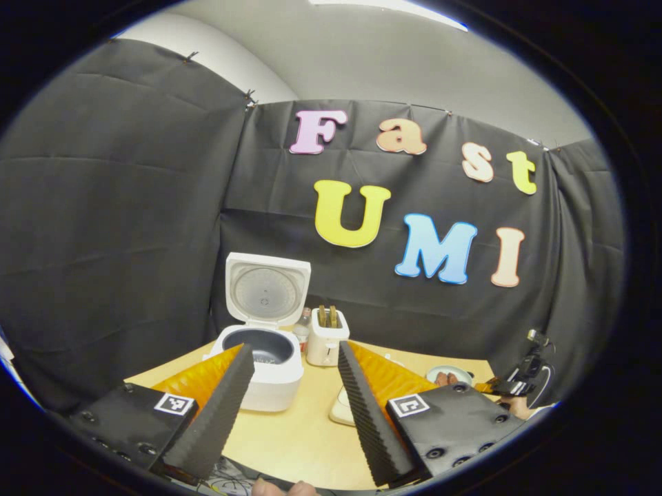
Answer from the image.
**Question:** How far does pixel (450, 271) lie from the point of view of this shot?
**Answer:** 92.9 cm

**Question:** How far off is pixel (274, 130) from whoever took this picture?
**Answer:** 116.3 cm

**Question:** Tell me which of pixel (204, 193) and pixel (321, 370) sits nearer to the lens.
**Answer:** Pixel (321, 370)

**Question:** Need depth of pixel (485, 269) from the camera.
**Answer:** 87.0 cm

**Question:** How far is pixel (372, 269) from where the picture was taken?
**Answer:** 103.2 cm

**Question:** please estimate depth for pixel (203, 117)
**Answer:** 87.7 cm

